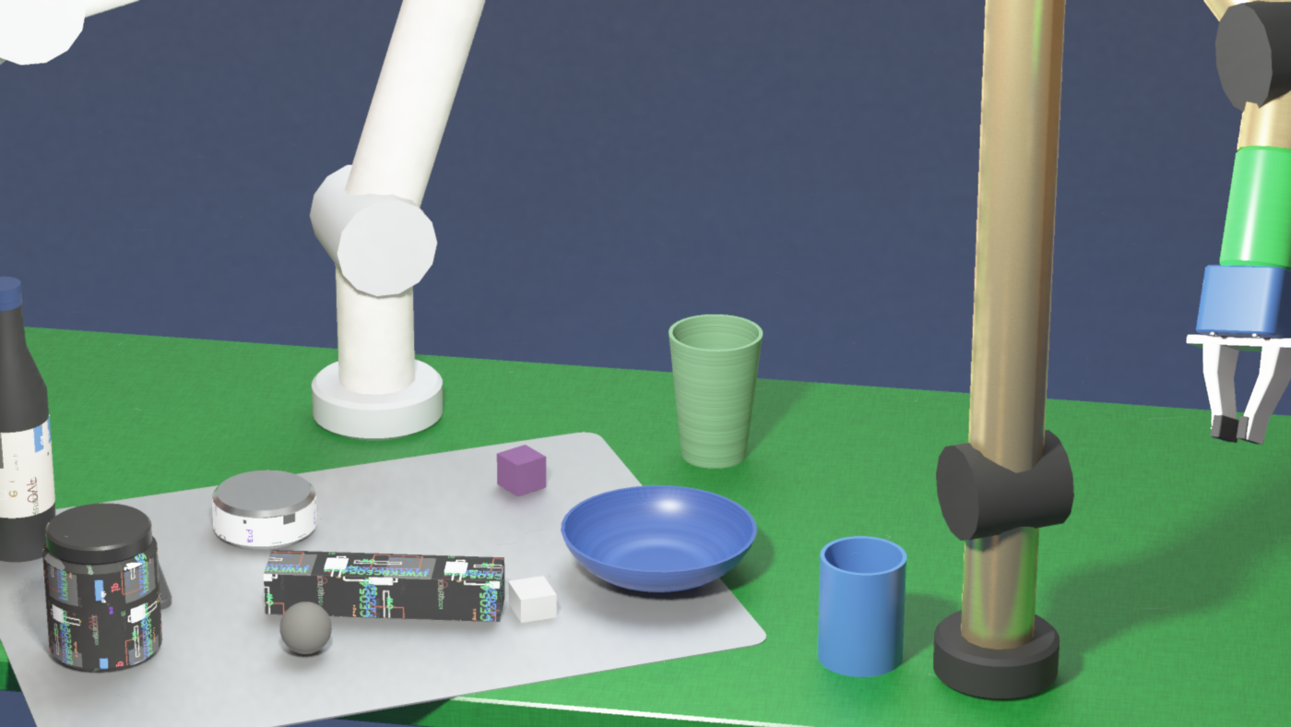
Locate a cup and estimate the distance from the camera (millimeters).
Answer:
(715, 387), 2991 millimeters

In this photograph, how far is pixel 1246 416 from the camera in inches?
89.80

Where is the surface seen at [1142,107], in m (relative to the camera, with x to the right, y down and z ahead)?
(0.888, -0.457, 6.311)

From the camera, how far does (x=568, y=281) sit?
18.196ft

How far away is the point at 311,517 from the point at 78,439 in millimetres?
292

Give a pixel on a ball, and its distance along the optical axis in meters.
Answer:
(305,627), 2.695 meters

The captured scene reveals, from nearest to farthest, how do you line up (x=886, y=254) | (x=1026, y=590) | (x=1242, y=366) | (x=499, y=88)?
(x=1026, y=590) < (x=1242, y=366) < (x=886, y=254) < (x=499, y=88)

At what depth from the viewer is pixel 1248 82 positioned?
2.31 metres

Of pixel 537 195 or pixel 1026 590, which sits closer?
pixel 1026 590

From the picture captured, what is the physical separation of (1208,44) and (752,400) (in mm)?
3791

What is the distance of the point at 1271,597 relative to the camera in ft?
9.24

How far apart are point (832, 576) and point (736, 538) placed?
0.20m

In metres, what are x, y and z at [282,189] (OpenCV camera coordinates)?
(-0.607, -0.291, 5.912)

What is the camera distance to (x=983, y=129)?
8.269 feet

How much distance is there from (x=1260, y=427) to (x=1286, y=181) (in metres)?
0.16

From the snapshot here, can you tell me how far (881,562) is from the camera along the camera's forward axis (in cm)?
271.7

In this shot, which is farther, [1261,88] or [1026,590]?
[1026,590]

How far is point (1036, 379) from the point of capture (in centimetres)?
257.8

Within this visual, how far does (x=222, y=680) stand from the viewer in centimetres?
267.9
